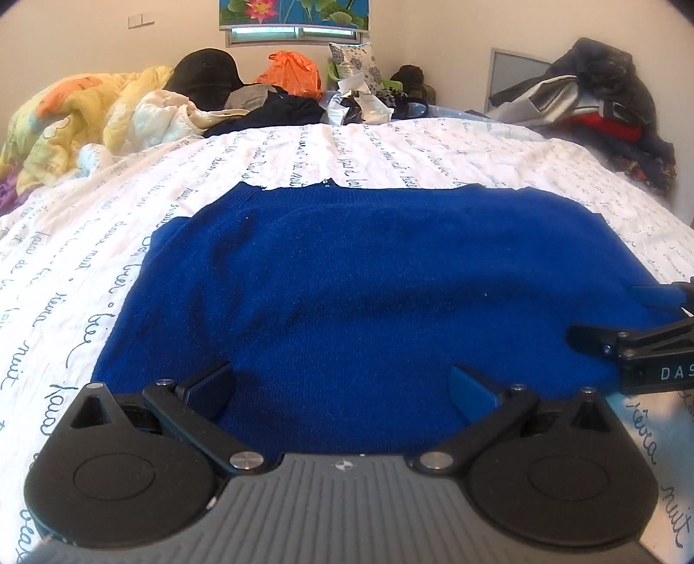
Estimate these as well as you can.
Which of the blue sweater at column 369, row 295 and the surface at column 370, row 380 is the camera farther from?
The blue sweater at column 369, row 295.
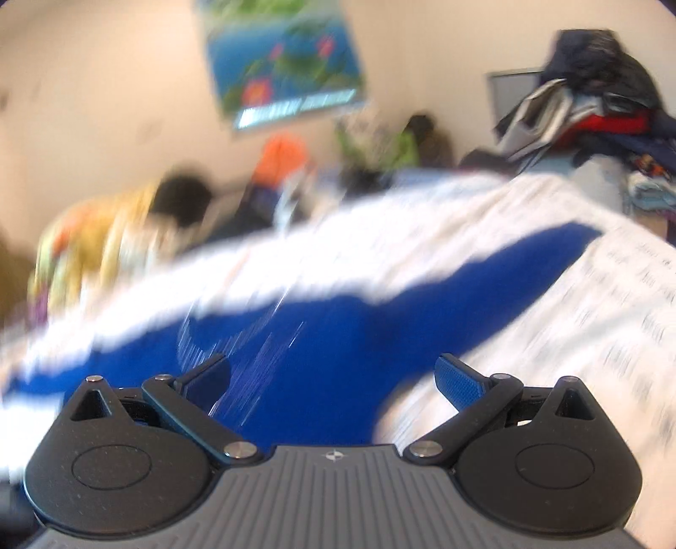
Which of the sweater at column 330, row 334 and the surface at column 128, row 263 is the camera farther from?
The surface at column 128, row 263.
